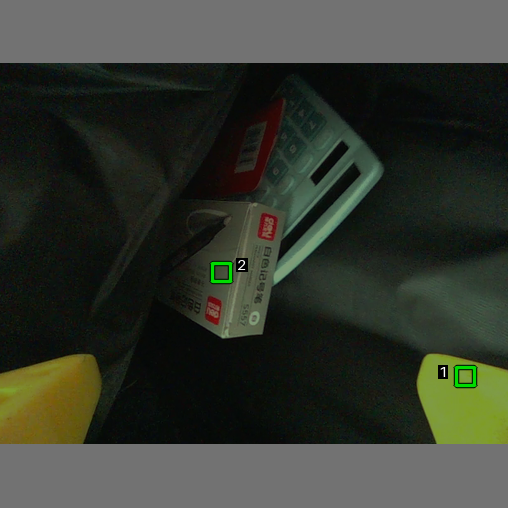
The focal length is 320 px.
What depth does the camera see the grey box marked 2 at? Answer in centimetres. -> The depth is 18.3 centimetres.
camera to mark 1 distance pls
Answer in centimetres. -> Maybe 7.5 centimetres.
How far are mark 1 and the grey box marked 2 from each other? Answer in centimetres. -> Looks like 12.9 centimetres.
